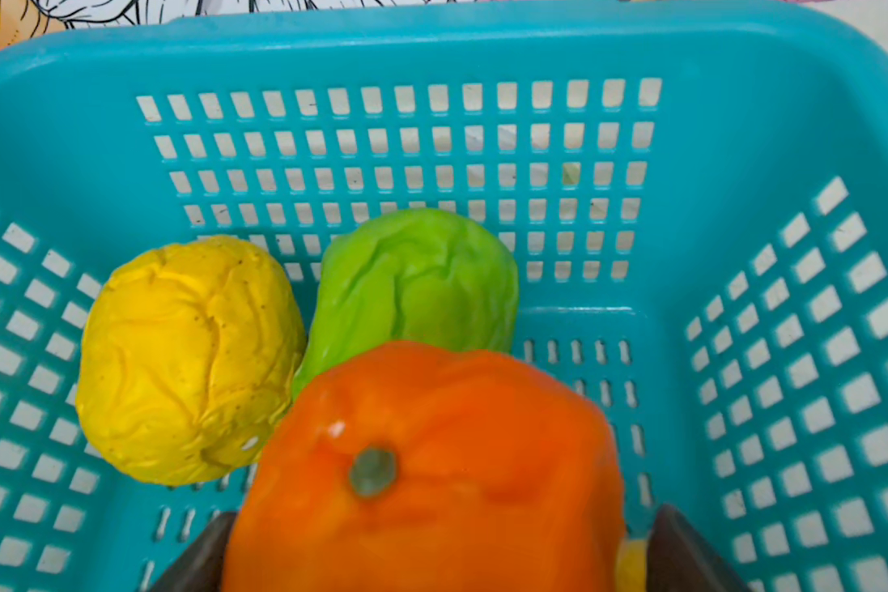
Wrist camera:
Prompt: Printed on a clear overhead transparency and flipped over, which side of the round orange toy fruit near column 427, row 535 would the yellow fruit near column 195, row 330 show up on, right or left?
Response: right

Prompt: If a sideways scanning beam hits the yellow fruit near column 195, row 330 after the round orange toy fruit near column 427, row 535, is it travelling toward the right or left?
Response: left

